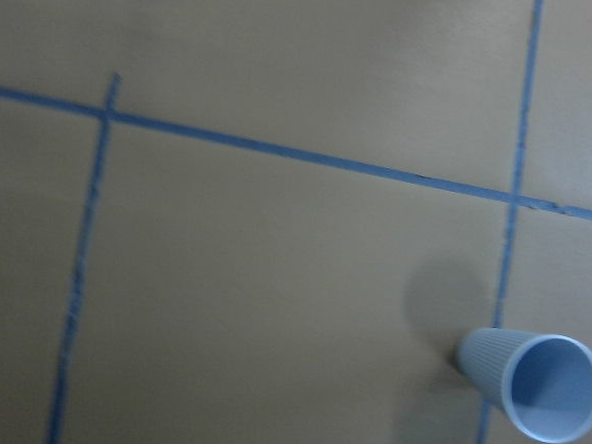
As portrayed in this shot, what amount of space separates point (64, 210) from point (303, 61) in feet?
0.86

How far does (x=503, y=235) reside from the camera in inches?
18.96

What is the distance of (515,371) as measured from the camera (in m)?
0.46

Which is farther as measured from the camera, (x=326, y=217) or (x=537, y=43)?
(x=537, y=43)

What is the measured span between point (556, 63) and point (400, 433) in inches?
16.20

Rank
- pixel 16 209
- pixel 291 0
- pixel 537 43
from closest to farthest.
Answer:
pixel 16 209
pixel 291 0
pixel 537 43

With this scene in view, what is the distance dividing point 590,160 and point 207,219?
0.40 metres

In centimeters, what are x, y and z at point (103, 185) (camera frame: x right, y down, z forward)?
(-17.5, -3.4, 43.6)

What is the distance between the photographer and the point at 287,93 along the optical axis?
0.46 metres

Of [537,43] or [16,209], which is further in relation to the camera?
[537,43]

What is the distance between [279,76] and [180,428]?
1.120 feet

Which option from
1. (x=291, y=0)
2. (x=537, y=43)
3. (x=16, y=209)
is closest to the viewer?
(x=16, y=209)

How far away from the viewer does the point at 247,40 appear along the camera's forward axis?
0.46 m

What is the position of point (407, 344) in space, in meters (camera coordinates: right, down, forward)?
(0.109, 0.119, 0.464)

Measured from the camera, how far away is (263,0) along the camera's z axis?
1.515ft

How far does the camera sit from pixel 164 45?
0.45 m

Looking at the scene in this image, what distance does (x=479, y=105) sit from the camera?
0.48m

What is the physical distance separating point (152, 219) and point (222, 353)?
13.9 centimetres

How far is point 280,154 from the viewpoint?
0.46 m

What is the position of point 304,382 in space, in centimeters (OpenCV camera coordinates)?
(0.8, 15.3, 45.1)

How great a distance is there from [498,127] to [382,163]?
0.13m

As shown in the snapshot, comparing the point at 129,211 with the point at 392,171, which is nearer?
the point at 129,211

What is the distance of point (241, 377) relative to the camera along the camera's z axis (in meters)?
0.44
